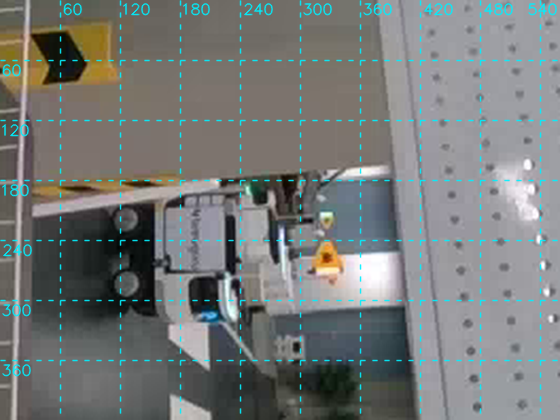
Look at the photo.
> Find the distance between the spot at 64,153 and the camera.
7.3 ft.
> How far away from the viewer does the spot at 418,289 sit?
1.7 ft.
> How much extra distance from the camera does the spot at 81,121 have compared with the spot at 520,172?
5.0 ft.
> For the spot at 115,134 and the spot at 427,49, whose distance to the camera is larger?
The spot at 115,134.
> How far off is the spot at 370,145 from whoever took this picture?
7.4 ft.
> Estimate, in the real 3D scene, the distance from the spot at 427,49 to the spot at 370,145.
5.6 ft.
